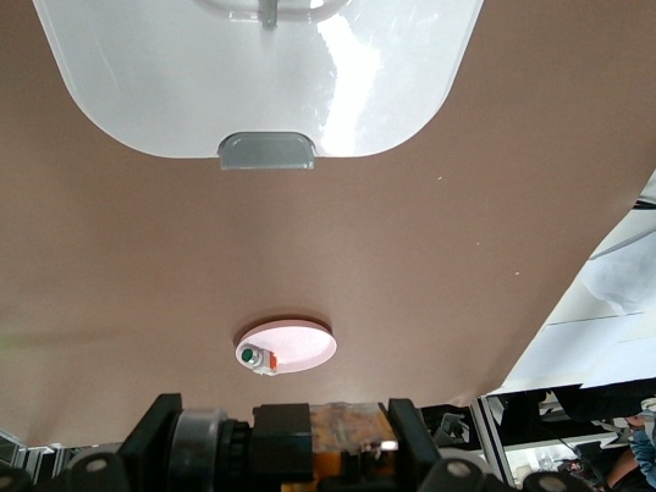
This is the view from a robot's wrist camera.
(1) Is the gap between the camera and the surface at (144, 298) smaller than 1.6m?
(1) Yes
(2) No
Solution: 1
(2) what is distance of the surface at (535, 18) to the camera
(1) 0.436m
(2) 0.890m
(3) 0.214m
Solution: 1
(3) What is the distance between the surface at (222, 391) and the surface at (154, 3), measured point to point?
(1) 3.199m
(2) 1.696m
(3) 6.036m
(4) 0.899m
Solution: 4
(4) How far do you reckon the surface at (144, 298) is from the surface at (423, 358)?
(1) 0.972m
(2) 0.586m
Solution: 2
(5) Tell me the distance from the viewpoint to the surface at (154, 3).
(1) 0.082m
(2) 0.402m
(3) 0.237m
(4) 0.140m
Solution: 3
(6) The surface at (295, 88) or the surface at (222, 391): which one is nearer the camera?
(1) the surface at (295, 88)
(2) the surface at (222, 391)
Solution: 1
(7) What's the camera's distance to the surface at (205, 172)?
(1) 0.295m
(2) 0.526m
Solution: 2
